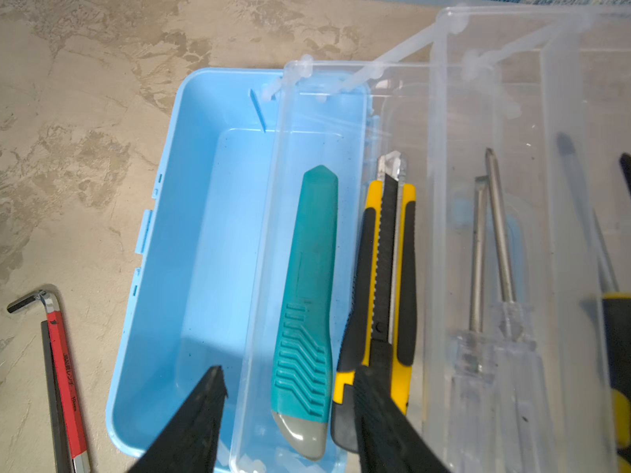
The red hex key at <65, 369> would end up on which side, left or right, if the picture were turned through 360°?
left
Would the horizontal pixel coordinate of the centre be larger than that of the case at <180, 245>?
yes
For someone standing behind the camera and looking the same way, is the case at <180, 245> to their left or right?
left
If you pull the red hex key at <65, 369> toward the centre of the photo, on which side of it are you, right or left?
right
